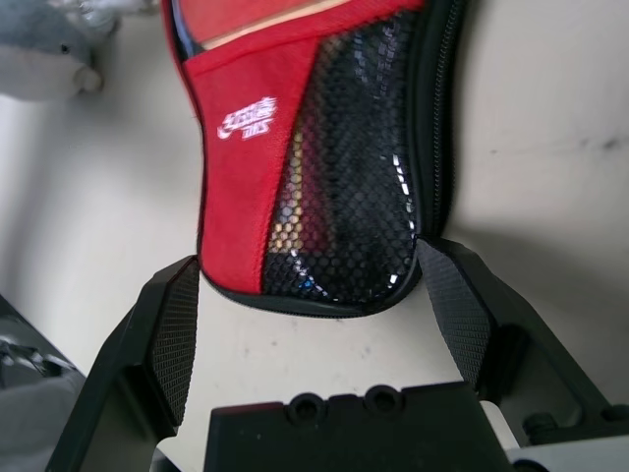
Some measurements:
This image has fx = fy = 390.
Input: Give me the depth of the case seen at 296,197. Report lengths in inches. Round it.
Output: 6 in
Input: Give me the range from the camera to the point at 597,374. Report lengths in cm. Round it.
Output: 12 cm
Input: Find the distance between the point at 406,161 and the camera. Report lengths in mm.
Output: 139 mm
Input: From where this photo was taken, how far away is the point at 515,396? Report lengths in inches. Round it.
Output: 3 in
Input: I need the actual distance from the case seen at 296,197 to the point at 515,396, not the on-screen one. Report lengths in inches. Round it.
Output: 4 in
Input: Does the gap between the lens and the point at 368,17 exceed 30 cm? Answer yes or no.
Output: no
